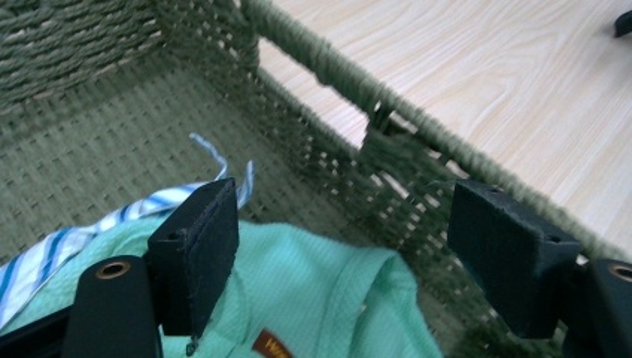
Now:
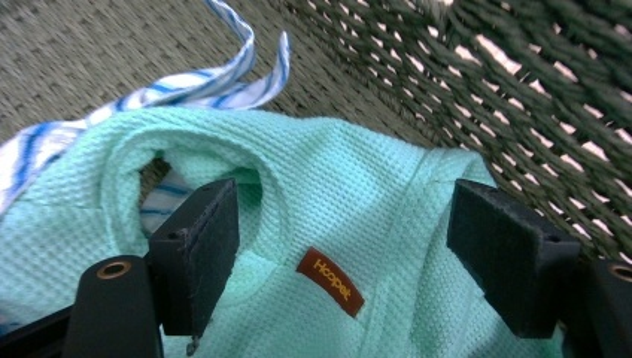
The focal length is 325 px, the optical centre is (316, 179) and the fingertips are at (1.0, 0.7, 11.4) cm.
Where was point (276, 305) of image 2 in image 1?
out of view
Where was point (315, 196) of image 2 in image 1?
[268, 285]
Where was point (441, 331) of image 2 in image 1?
out of view
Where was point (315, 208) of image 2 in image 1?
[267, 295]
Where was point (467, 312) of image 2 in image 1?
out of view
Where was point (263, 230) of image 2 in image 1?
[225, 314]
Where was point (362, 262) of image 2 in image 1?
[304, 341]
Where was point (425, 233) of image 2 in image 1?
[351, 316]
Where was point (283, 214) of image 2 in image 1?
[242, 300]
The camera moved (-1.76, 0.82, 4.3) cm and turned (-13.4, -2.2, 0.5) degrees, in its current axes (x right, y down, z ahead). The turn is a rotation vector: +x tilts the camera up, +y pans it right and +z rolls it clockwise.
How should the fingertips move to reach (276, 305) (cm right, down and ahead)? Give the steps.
Match in image 1: out of view, so can't triangulate
Estimated depth ≈ 13.2 cm
Right of the camera = (x - centre x) · depth / focal length = (276 - 316) · 13.2 / 325 = -1.6 cm
Down from the camera = (y - centre y) · depth / focal length = (305 - 179) · 13.2 / 325 = 5.1 cm
Offset = (right, down, depth) - fingertips = (-1.6, 5.1, 13.2) - (1.0, 0.7, 11.4) = (-2.6, 4.4, 1.8) cm
Between the fingers? no
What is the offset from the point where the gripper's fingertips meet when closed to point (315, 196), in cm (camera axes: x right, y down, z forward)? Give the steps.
Match in image 1: (268, 285)
Lens distortion: small
Without the rotation = (268, 285) rotated by (13.4, 2.2, -0.5) degrees = (283, 206)
Disparity in x = 283 - 315 = -32 px
Pixels from centre = 283 - 316 = -33 px
Depth = (focal length · move right - pixels from centre · move ahead) / disparity = (325 · (-1.76) - (-33) · 4.3) / (-32) = (-572 - (-141.9)) / (-32) = -430.1 / (-32) = 13.4 cm
Right of the camera = (x - centre x) · depth / focal length = (315 - 316) · 13.4 / 325 = 0.0 cm
Down from the camera = (y - centre y) · depth / focal length = (196 - 179) · 13.4 / 325 = 0.7 cm
Offset = (right, down, depth) - fingertips = (0.0, 0.7, 13.4) - (1.0, 0.7, 11.4) = (-1.0, 0.0, 2.0) cm
Between the fingers? no
